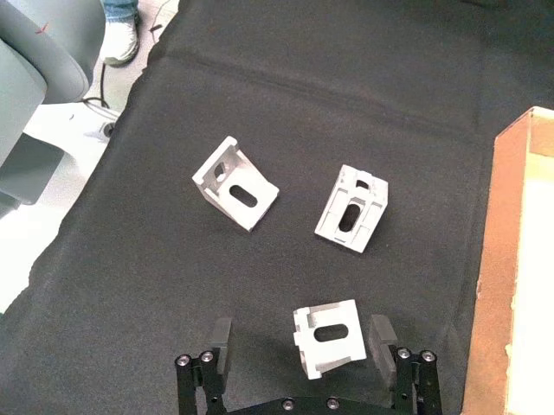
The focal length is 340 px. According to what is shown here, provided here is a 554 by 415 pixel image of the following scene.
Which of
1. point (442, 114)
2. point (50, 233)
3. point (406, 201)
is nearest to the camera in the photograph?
point (406, 201)

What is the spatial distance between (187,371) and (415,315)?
153 mm

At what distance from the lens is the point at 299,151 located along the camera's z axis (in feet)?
0.822

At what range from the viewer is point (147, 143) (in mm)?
250

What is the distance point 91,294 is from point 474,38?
354 millimetres

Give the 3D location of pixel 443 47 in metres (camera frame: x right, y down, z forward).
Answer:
(0.139, -0.133, 0.280)

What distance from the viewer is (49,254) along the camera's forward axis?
0.750ft

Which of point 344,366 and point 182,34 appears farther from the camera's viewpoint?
point 182,34

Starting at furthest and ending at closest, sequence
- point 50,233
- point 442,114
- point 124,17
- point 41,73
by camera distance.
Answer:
point 124,17
point 50,233
point 41,73
point 442,114

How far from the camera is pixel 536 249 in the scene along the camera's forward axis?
9.23 inches

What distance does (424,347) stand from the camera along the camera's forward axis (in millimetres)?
213

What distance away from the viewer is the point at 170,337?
0.693 ft

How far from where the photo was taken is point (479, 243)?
9.17 inches

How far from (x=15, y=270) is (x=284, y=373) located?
457 mm

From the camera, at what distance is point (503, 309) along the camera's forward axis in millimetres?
192

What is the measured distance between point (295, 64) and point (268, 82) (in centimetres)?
2.8

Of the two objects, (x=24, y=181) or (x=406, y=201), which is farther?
(x=24, y=181)

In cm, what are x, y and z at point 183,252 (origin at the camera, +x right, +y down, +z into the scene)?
(-6.2, 3.0, 22.7)

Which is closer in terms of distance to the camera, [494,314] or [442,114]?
[494,314]

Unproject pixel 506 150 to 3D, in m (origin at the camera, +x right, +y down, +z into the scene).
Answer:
(0.162, -0.041, 0.238)

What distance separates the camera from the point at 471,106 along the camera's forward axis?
26.5 centimetres

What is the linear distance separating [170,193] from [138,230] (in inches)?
1.31

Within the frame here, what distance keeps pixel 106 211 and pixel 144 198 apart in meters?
0.028
